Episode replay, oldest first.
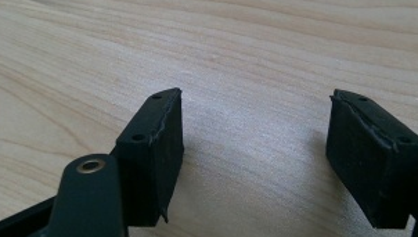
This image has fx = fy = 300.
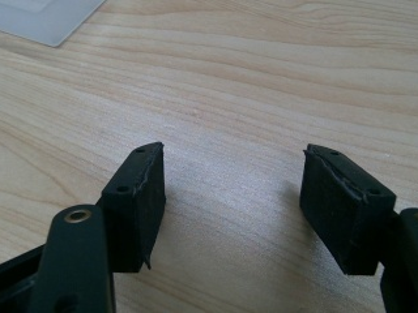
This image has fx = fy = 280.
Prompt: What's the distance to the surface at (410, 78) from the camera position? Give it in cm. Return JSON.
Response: {"result_cm": 14.1}

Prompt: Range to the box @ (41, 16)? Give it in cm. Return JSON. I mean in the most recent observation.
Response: {"result_cm": 16.4}

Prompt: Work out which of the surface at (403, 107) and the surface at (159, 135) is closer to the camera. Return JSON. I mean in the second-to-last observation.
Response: {"result": "surface at (159, 135)"}

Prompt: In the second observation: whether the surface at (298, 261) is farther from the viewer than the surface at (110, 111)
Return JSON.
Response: {"result": false}

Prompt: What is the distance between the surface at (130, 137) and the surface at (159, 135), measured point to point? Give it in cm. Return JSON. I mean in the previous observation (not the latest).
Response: {"result_cm": 0.7}

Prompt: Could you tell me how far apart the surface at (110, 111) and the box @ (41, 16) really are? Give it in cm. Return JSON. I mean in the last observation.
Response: {"result_cm": 8.7}

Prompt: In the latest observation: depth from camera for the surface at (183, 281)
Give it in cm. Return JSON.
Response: {"result_cm": 9.6}

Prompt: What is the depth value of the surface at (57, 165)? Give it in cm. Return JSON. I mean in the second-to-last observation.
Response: {"result_cm": 11.5}

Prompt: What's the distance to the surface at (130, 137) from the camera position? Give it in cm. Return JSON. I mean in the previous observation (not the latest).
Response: {"result_cm": 7.0}

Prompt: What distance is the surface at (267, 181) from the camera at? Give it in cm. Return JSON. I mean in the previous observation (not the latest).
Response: {"result_cm": 10.5}

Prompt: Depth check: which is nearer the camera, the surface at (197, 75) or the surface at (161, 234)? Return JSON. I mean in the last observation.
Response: {"result": "surface at (161, 234)"}

